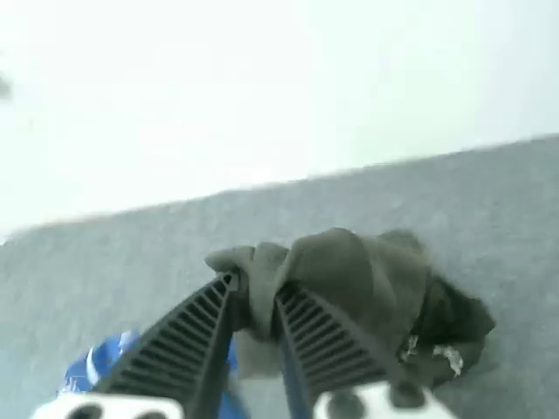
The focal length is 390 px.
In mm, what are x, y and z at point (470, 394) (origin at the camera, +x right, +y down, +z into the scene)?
(167, 160, 343)

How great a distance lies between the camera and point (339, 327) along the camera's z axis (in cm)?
9.8

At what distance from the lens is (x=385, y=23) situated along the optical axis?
439 millimetres

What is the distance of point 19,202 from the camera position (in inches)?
24.93

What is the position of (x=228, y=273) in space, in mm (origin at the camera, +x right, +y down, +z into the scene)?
(-16, 20, 126)

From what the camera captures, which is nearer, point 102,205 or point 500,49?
point 500,49

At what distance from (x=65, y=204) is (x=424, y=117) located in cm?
55.8

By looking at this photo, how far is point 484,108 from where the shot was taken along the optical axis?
0.51m

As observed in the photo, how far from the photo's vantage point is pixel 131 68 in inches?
18.85

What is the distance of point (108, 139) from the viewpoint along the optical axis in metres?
0.55

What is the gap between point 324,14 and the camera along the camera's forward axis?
0.43 m

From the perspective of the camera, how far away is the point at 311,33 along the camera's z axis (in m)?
0.45

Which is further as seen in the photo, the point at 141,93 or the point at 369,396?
the point at 141,93

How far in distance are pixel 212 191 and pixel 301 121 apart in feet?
0.56

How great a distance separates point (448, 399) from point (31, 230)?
623mm

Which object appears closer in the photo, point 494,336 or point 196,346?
point 196,346
